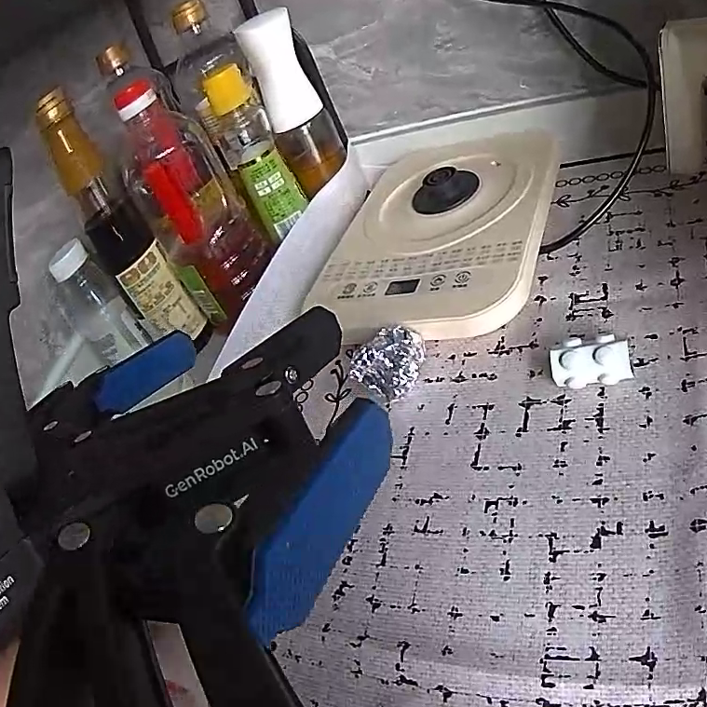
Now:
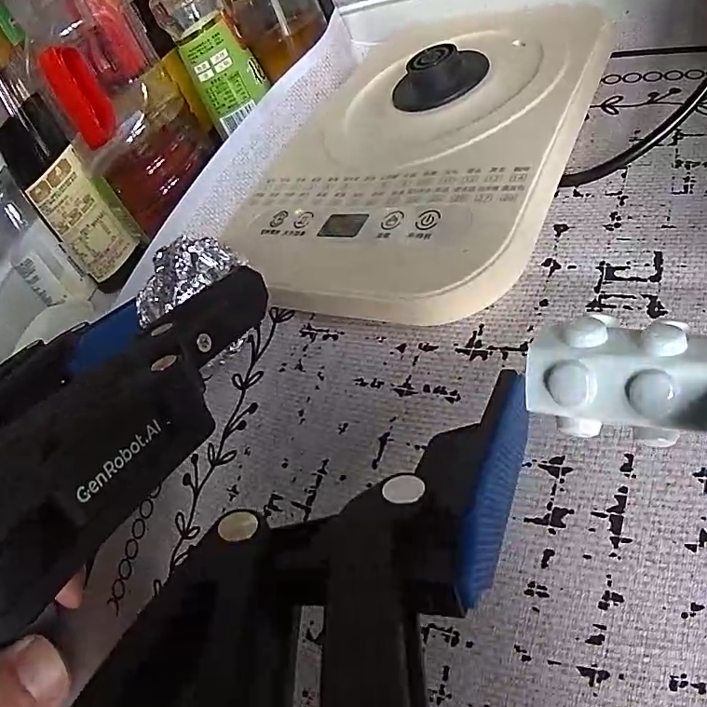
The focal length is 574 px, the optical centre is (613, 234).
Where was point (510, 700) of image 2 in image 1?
[554, 526]
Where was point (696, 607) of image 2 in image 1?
[650, 455]
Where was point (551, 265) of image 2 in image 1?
[540, 299]
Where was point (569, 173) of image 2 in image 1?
[543, 245]
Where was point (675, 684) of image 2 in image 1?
[646, 497]
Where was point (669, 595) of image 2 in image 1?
[635, 452]
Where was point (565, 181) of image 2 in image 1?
[542, 250]
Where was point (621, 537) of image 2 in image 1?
[604, 428]
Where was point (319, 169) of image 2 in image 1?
[370, 256]
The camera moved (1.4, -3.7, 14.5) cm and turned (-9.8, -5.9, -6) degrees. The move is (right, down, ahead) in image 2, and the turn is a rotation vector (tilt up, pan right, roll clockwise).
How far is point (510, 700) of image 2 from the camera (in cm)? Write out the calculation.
Same point in image 1: (554, 526)
Lens distortion: too large to triangulate
Depth ≈ 11.6 cm
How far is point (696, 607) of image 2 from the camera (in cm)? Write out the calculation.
Same point in image 1: (650, 455)
Lens distortion: too large to triangulate
Depth ≈ 12.9 cm
